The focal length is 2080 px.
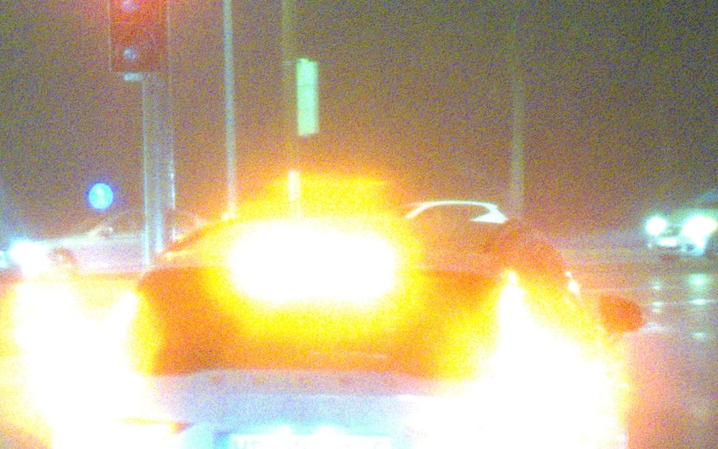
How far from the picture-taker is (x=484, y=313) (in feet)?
20.0

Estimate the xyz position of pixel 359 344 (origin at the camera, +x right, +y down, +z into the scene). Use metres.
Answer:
(0.00, 0.36, 6.25)

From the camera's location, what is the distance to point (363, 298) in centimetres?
601

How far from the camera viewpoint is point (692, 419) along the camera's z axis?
1402 centimetres

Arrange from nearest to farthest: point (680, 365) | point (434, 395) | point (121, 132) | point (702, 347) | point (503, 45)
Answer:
point (434, 395) < point (680, 365) < point (702, 347) < point (121, 132) < point (503, 45)

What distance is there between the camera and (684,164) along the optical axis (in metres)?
66.4

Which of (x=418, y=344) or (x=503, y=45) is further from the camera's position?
(x=503, y=45)

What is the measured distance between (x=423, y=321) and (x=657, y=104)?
198 ft

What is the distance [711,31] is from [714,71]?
295 cm

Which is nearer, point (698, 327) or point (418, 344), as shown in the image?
point (418, 344)

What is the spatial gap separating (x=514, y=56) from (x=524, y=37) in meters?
1.77

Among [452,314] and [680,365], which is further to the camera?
[680,365]

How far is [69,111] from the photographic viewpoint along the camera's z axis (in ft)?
196

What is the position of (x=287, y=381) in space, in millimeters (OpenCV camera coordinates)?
(-208, 455, 6067)

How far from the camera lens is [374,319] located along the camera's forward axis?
6054 mm

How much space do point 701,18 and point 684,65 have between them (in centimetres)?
155

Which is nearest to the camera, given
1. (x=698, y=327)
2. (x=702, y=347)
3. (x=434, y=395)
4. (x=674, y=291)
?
(x=434, y=395)

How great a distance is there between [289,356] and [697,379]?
1056 centimetres

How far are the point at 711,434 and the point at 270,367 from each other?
7348mm

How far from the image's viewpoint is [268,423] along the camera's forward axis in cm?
598

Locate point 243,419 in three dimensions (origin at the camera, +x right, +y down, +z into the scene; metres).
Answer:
(-0.33, 0.56, 5.98)

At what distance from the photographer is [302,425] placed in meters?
5.95

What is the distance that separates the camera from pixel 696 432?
43.6ft
